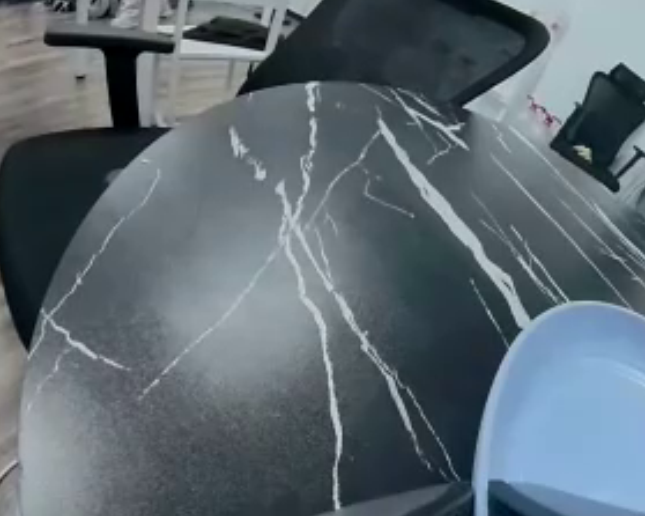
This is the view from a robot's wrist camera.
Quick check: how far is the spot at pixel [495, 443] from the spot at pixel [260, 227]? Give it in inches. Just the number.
5.7
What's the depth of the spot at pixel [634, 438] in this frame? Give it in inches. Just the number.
4.4
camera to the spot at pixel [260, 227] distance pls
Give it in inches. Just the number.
7.2
